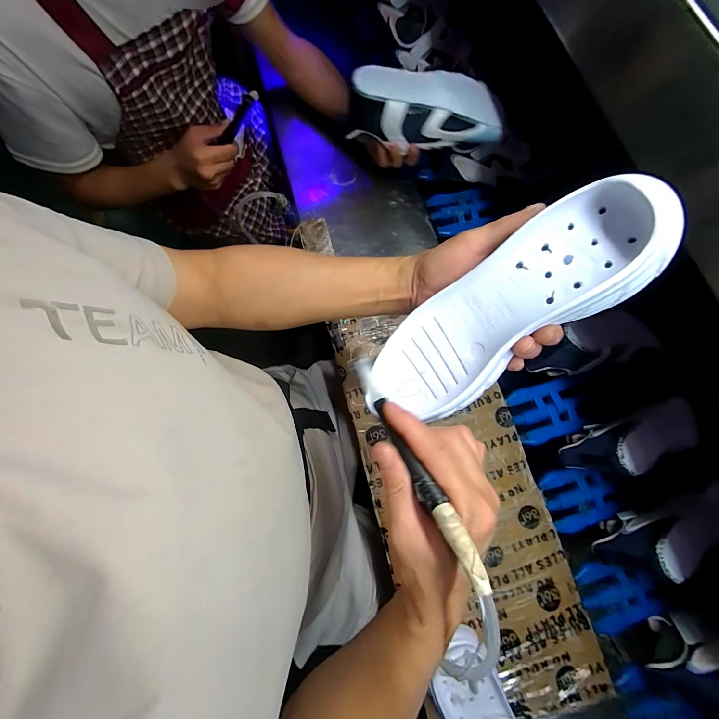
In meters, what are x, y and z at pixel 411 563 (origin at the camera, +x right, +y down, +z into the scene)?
(0.034, 0.134, 0.215)

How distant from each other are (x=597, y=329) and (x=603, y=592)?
39.9 cm

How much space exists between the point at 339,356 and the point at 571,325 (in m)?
0.360

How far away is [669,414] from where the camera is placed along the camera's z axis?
0.497m

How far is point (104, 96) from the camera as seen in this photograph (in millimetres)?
469

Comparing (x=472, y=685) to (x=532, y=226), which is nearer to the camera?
(x=532, y=226)

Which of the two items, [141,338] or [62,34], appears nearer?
[141,338]

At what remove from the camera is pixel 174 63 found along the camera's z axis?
0.519 metres

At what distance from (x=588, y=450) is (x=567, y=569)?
0.573 ft

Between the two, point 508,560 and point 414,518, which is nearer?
point 414,518

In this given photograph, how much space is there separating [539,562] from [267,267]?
545 millimetres

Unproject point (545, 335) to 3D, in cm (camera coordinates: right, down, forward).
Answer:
(14.2, -1.9, 24.9)

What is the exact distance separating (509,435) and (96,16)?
83.9cm

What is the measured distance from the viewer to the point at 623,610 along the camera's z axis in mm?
485

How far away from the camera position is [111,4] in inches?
17.37

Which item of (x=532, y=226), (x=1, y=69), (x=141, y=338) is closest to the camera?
(x=141, y=338)

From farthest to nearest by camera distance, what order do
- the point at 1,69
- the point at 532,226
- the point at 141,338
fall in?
the point at 1,69, the point at 532,226, the point at 141,338

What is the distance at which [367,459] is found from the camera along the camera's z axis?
507 millimetres

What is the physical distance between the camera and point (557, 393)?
1.872 ft

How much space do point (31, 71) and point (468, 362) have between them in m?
0.658

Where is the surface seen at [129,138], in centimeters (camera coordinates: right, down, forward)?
(-40.4, -38.9, 57.6)

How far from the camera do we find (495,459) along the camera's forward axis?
19.90 inches

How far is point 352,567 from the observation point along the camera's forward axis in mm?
569
